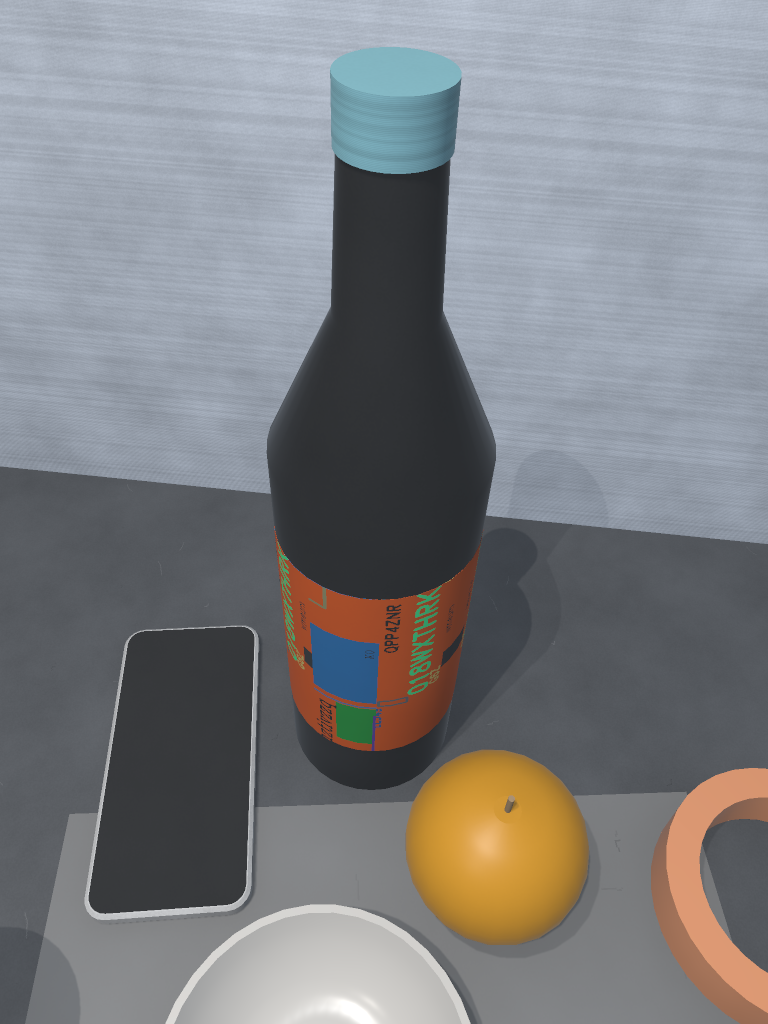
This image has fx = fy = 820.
The phone at pixel 179,779 and the spot at 231,906 are 0.06 metres apart.
The phone at pixel 179,779 appears at a camera distance of 0.38 metres.
Looking through the camera, the bottle at pixel 381,442 is about 0.23 metres away.
The vector from the bottle at pixel 381,442 to the spot at 329,395 has a length of 0.02 metres.
From the lens, the spot at 329,395 is about 0.23 metres away.
The photo places the spot at 407,588 at a depth of 0.27 metres.
